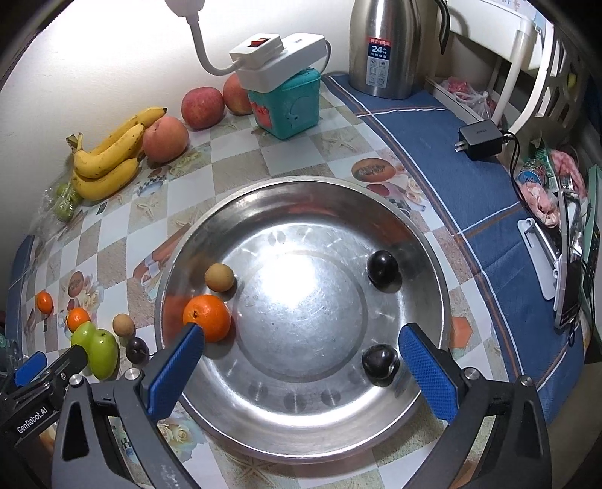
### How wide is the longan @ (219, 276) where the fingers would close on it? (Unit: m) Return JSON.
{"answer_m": 0.027}

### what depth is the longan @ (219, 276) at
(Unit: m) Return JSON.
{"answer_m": 0.184}

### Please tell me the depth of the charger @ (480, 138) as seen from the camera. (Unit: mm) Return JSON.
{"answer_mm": 215}

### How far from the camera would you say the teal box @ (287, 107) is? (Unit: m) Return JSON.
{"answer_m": 0.229}

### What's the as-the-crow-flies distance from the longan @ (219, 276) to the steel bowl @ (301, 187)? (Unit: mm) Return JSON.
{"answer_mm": 106}

